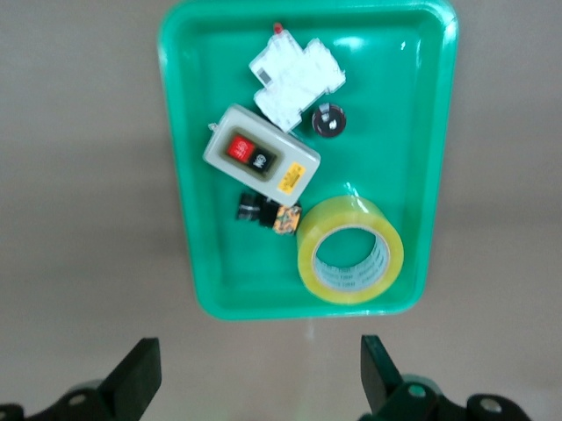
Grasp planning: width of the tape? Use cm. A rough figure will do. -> 11 centimeters
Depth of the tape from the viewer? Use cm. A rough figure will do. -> 38 centimeters
